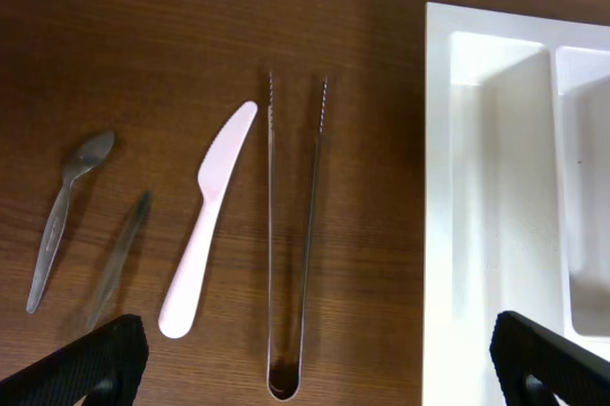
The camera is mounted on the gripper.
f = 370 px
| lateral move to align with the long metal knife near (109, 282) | Left: 14 centimeters |
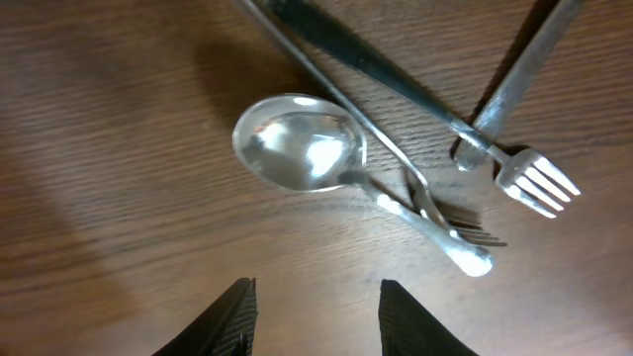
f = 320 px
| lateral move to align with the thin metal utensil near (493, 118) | Right: 8 centimeters |
